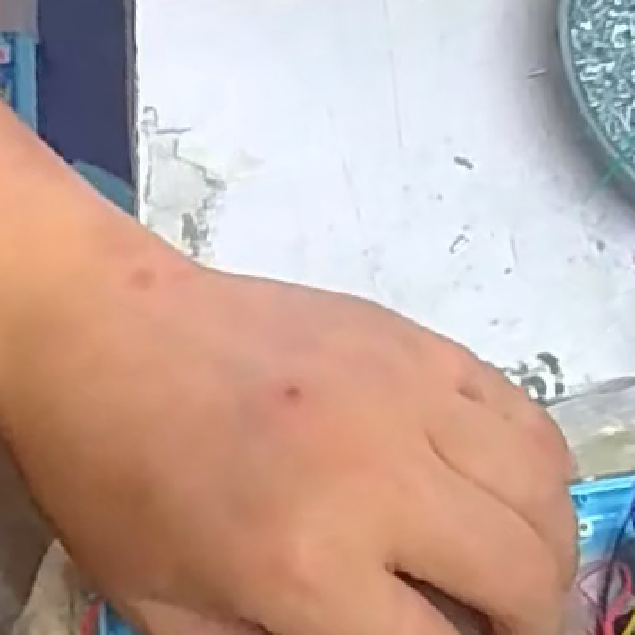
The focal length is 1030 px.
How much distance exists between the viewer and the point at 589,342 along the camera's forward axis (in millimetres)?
318

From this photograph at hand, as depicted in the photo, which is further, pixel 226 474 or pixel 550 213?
pixel 550 213

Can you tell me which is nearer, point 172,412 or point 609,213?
point 172,412

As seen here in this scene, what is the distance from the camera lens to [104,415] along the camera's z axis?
21.8 centimetres

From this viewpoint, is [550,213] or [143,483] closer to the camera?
[143,483]

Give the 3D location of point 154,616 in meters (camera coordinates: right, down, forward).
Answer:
(-0.035, 0.066, 0.231)

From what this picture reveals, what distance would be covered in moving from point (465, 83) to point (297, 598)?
19.9 cm

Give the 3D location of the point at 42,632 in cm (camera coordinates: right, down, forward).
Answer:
(-7.1, 8.1, 27.3)

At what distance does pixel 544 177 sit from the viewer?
331 mm

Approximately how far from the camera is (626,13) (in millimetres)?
324

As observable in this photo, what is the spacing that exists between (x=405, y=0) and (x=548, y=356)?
0.430 ft

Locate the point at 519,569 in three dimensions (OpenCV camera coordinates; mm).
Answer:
(43, 53, 213)

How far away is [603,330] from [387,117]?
0.325ft

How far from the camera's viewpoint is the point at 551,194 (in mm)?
329

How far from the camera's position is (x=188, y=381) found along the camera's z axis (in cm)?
21.8

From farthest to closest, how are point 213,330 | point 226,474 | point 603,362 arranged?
point 603,362
point 213,330
point 226,474

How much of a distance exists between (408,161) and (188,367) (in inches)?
5.56

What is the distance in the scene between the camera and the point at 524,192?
330 millimetres

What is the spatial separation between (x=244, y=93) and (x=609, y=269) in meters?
0.133

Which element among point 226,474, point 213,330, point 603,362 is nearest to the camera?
point 226,474

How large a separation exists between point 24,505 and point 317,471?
19.2 cm

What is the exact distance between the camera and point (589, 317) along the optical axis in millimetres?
320

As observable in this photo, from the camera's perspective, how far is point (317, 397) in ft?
0.699
